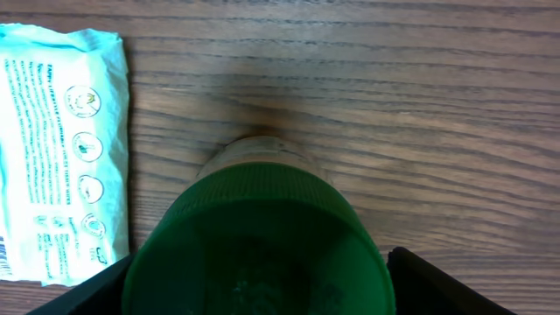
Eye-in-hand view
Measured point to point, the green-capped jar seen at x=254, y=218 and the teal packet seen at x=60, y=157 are 0.105 metres apart.
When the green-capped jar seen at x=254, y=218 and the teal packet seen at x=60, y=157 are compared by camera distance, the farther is the teal packet.
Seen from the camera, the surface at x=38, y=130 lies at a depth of 0.116 metres.
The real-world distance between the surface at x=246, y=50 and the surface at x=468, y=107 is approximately 0.114 metres.
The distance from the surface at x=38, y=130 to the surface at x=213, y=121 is 0.072 metres.
